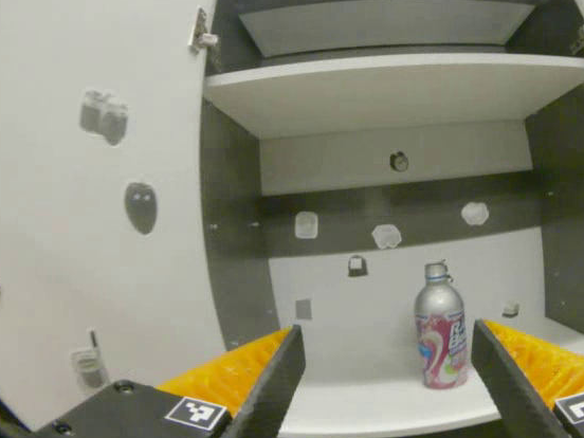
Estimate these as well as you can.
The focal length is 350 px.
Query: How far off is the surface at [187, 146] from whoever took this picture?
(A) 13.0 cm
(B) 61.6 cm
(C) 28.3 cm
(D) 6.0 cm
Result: C
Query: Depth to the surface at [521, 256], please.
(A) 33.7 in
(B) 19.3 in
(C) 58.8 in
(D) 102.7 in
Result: B
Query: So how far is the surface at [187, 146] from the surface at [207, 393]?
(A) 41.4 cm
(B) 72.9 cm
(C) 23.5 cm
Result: C
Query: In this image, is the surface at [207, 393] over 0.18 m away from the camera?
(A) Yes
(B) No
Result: B
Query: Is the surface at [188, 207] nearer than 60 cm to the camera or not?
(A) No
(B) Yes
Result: B
